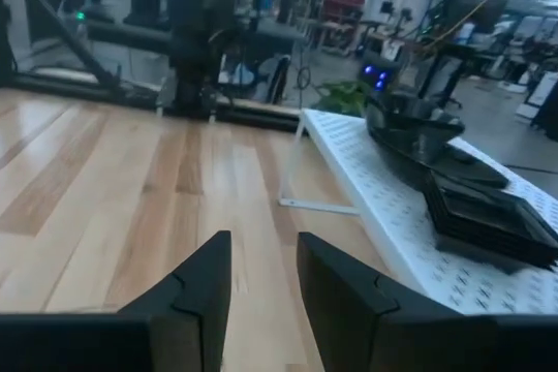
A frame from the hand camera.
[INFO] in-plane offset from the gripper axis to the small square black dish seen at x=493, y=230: Right: 0.132 metres, then down: 0.030 metres
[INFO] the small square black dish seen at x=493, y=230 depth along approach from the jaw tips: 0.067 metres
